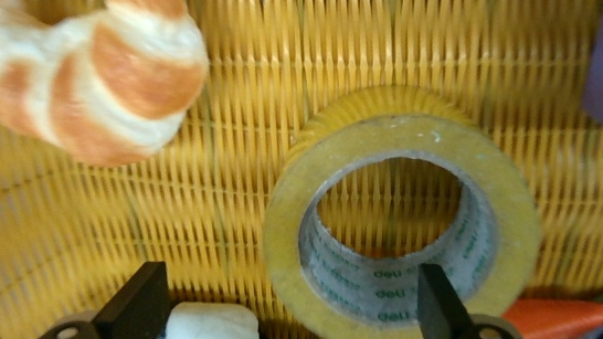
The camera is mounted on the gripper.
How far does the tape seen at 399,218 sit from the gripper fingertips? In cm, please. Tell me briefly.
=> From the fingertips, the distance to the tape seen at 399,218 comes to 8.2 cm.
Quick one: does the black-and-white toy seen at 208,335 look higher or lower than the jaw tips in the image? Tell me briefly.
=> In the image, the black-and-white toy seen at 208,335 appears lower than the jaw tips.
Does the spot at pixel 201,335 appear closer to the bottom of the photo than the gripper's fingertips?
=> Yes.
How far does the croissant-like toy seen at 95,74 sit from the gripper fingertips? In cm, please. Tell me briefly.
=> From the fingertips, the distance to the croissant-like toy seen at 95,74 comes to 11.0 cm.
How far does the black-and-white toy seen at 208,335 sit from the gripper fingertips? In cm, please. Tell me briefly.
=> From the fingertips, the distance to the black-and-white toy seen at 208,335 comes to 8.8 cm.
